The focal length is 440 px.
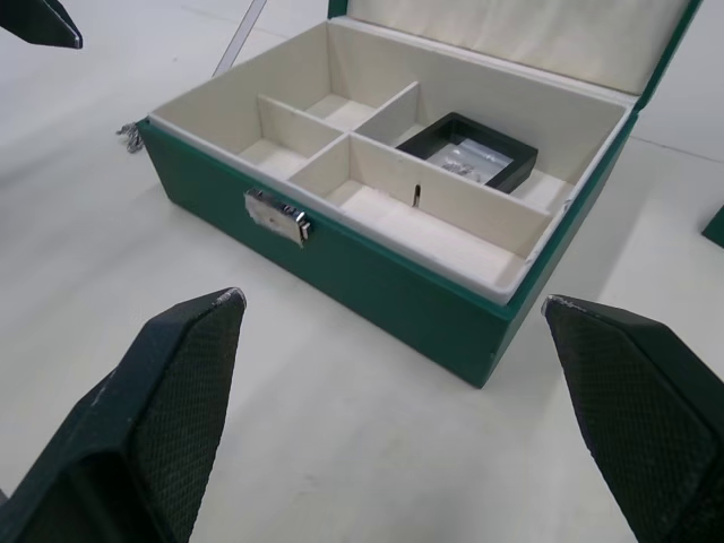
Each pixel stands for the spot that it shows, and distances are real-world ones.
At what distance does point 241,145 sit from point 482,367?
222mm

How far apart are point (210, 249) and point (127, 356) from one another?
7.79 inches

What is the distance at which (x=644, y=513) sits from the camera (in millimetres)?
70

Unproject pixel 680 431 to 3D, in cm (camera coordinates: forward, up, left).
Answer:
(6.2, -2.3, -4.5)

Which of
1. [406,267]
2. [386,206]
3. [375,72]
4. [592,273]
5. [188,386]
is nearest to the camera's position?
[188,386]

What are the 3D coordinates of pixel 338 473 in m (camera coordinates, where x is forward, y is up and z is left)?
(0.175, -0.082, 0.009)

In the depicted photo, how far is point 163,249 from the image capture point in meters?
0.257

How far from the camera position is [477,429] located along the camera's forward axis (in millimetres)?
186

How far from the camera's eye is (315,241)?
205 mm

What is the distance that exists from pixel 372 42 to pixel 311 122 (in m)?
0.083

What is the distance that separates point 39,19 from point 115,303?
5.30 inches

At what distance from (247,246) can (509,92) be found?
0.609 ft

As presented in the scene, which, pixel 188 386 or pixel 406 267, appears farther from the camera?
pixel 406 267

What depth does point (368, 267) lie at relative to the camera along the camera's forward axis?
0.628 feet

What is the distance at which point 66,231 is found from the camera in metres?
0.269

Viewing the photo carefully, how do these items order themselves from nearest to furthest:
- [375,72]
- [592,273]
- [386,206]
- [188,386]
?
[188,386], [592,273], [386,206], [375,72]

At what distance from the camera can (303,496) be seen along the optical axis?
170 millimetres

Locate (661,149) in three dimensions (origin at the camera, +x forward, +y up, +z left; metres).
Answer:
(0.320, 0.086, -0.217)

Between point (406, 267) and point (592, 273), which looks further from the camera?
point (592, 273)

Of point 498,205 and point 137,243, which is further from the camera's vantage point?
point 137,243

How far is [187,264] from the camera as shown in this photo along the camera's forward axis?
0.249m

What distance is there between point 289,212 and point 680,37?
0.741 ft

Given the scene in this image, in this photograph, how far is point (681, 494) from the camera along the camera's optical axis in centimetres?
6.2
